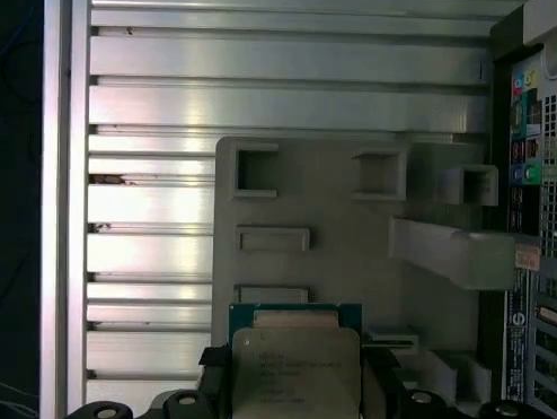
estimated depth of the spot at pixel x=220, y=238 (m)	0.352
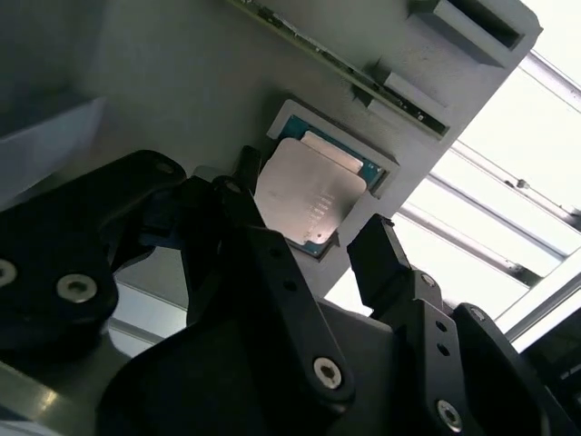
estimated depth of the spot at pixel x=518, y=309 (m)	0.215
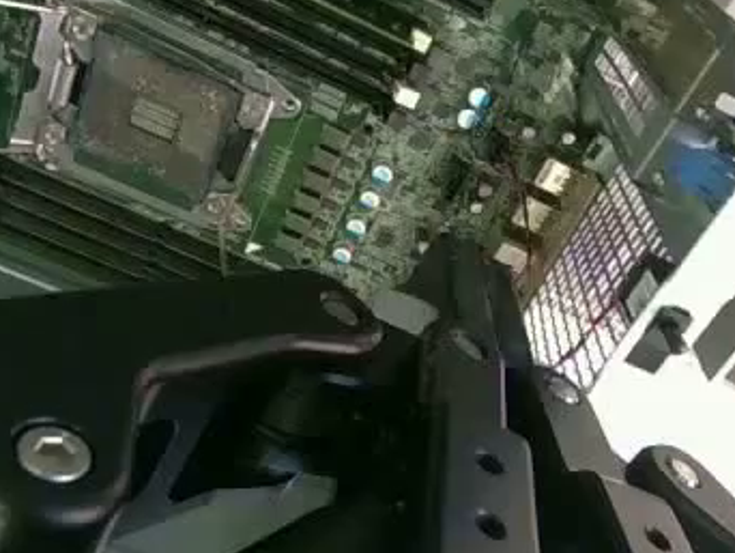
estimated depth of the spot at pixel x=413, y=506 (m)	0.084
